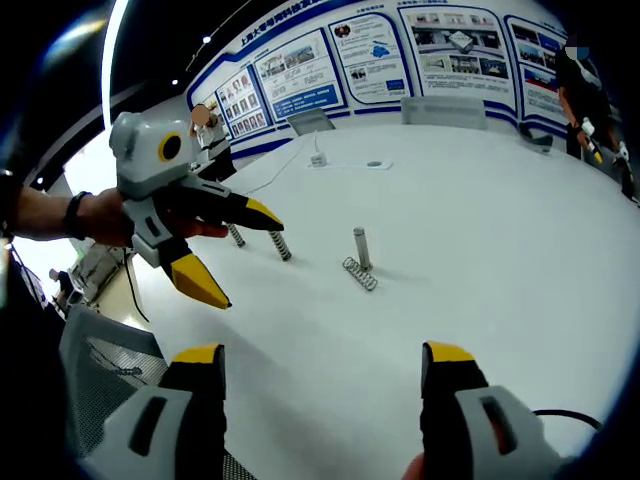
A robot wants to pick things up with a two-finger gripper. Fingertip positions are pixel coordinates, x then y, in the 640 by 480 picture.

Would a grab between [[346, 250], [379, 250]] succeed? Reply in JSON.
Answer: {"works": true}

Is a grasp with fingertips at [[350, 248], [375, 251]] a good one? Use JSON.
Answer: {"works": true}

